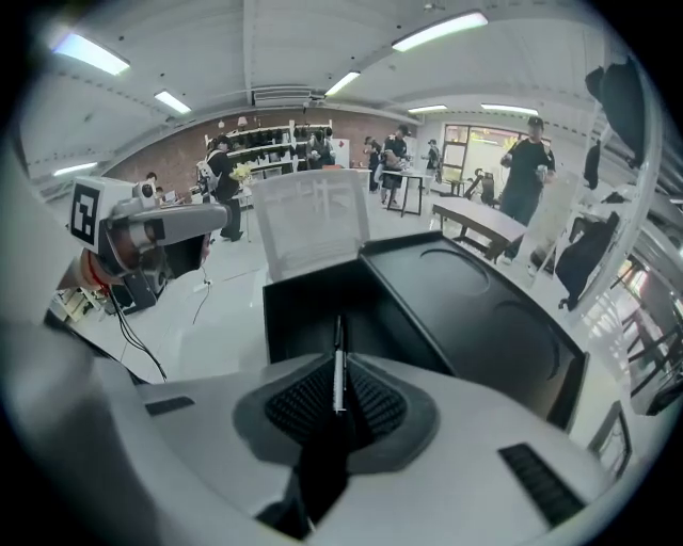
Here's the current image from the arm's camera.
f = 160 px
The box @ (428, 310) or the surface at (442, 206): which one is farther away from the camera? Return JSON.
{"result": "surface at (442, 206)"}
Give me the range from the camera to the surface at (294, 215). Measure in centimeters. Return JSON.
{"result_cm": 60.3}
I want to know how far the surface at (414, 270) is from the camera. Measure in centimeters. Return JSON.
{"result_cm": 16.2}
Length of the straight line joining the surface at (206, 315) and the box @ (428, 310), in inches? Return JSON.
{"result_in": 65.0}
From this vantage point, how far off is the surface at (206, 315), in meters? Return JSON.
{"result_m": 1.127}
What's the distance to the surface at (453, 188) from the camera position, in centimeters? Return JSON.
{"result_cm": 249.0}
